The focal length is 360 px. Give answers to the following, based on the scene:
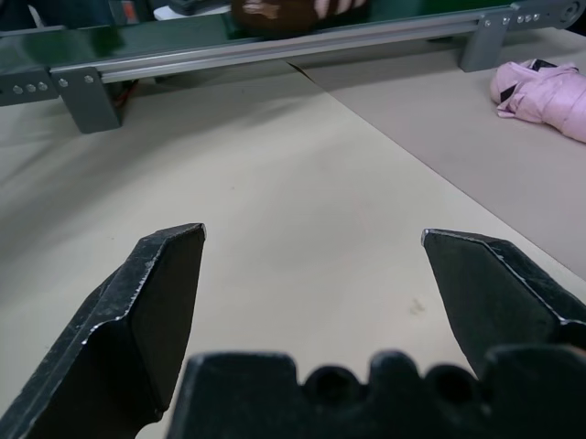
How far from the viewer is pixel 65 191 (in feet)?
1.070

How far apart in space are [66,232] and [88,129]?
138 millimetres

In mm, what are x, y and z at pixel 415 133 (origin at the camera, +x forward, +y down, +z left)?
(371, -87, -128)

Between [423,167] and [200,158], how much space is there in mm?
211

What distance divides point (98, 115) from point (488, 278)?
39.1cm

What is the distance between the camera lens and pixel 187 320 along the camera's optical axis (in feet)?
0.276

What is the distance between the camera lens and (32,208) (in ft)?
1.025

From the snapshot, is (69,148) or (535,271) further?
(69,148)

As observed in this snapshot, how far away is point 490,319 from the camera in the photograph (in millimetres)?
74

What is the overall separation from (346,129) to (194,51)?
0.544ft

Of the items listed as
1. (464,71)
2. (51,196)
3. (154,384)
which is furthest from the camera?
(464,71)

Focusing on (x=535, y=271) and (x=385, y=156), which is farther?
(x=385, y=156)

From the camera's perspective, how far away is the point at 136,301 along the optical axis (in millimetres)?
61

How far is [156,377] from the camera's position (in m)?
0.065

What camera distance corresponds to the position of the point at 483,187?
0.312m

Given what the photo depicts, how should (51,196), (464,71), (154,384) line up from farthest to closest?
(464,71), (51,196), (154,384)

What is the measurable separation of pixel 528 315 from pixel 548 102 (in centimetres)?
36.8

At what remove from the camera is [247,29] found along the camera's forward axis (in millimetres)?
354

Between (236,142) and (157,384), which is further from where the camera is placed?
(236,142)

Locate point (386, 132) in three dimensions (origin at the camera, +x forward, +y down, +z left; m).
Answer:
(0.375, -0.090, -0.100)

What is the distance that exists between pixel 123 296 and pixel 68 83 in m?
0.341

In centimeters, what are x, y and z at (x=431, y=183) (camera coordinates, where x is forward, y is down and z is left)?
(31.9, -3.1, -12.5)

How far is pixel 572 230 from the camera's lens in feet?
0.899
